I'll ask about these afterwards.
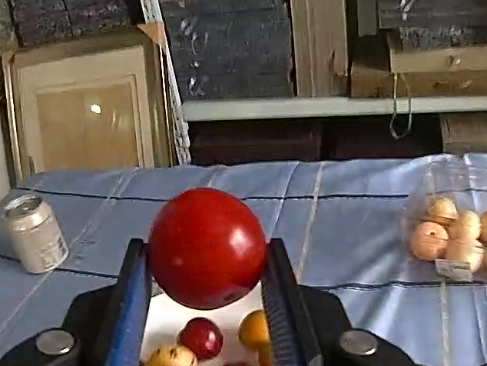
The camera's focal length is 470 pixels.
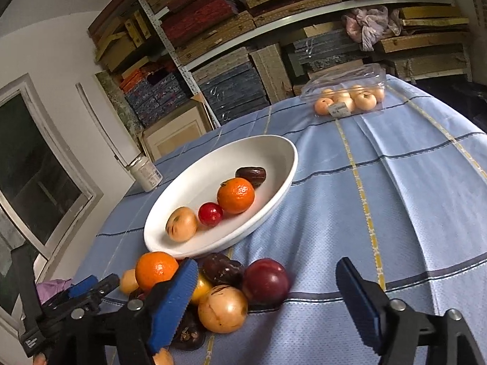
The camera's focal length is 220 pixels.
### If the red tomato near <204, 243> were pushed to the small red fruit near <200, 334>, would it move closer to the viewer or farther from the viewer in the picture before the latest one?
Farther.

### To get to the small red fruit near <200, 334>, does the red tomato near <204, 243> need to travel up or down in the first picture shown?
Down.

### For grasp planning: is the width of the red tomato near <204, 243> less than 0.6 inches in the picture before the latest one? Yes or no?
No.

